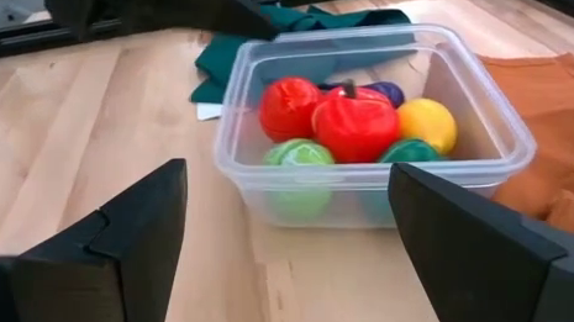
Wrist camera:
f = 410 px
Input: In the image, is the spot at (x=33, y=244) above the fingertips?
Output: Nope.
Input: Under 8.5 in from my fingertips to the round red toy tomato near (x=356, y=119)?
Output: yep
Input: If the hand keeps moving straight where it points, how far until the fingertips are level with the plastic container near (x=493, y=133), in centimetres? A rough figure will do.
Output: It's 12 cm.
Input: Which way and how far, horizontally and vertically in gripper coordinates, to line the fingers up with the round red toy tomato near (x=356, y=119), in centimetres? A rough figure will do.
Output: Shift 6 cm to the right and 4 cm down.
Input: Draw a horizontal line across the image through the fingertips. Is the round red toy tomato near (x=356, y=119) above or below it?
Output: In the image, the round red toy tomato near (x=356, y=119) is above the fingertips.
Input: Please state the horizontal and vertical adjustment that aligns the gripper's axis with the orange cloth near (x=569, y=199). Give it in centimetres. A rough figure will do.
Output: The alignment correction needed for the orange cloth near (x=569, y=199) in the gripper frame is 13 cm to the right and 4 cm down.
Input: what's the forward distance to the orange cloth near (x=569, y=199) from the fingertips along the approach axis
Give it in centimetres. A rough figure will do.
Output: I'd say 5 cm.
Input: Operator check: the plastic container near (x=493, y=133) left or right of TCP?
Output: Pretty sure it's right.
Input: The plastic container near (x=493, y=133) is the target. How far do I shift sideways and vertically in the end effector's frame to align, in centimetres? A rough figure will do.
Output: The in-plane displacement from the gripper axis to the plastic container near (x=493, y=133) amounts to 13 cm to the right and 4 cm down.
